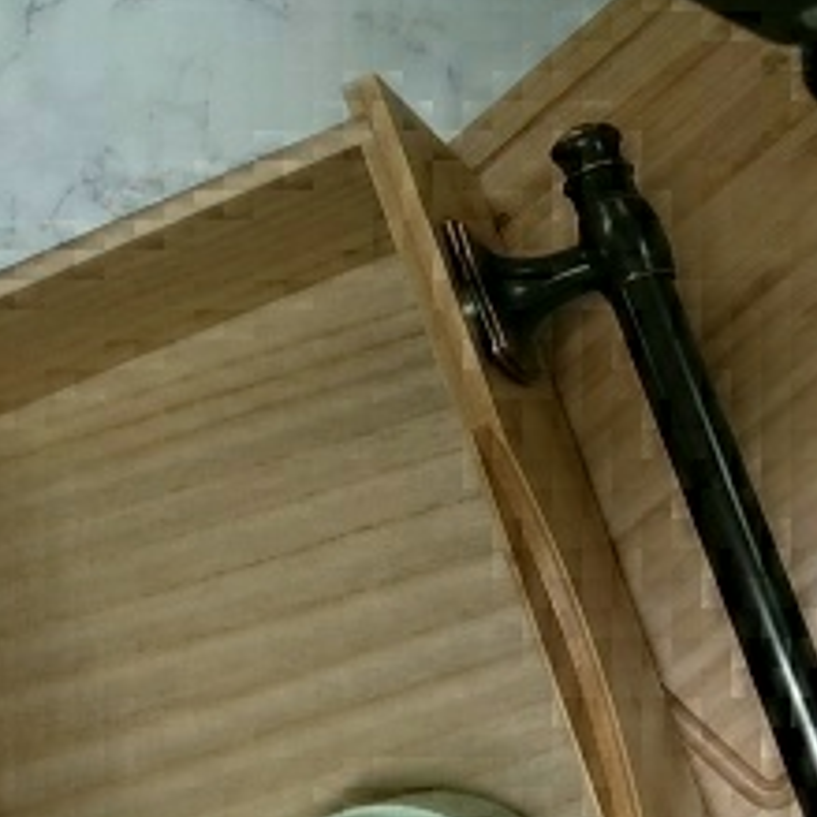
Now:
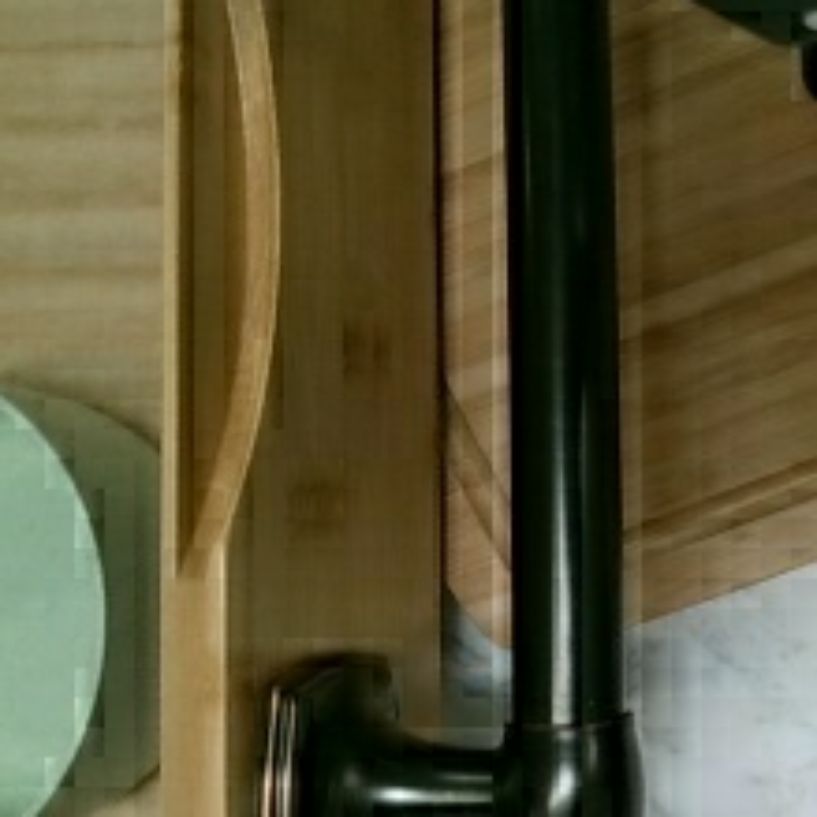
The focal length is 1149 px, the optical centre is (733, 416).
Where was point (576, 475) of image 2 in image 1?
out of view
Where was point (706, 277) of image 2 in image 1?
[813, 554]
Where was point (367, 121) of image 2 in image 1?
[583, 542]
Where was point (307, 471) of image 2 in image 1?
[651, 789]
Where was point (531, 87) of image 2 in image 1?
[708, 504]
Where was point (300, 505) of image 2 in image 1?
[658, 813]
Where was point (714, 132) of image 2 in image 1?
[784, 457]
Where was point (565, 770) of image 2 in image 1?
out of view
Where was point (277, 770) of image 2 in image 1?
out of view
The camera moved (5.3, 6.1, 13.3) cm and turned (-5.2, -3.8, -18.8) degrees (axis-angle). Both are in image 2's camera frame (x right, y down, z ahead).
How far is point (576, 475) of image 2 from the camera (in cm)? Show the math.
Match in image 1: out of view, so can't triangulate
Depth ≈ 22.6 cm
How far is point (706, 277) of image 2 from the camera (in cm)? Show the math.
Match in image 1: (813, 554)
Lens distortion: small
Without the rotation = (813, 554) rotated by (5.2, 3.8, 18.8) degrees = (856, 482)
Parallax in y = 482 − 277 = 205 px
Pixels from centre = 482 − 416 = 66 px
Depth = (focal length × move down − pixels from centre × move ahead) ÷ parallax = (1149 × 6.1 − 66 × 13.3) ÷ 205 = (7008.9 − 877.8) ÷ 205 = 6131.1 ÷ 205 = 29.9 cm
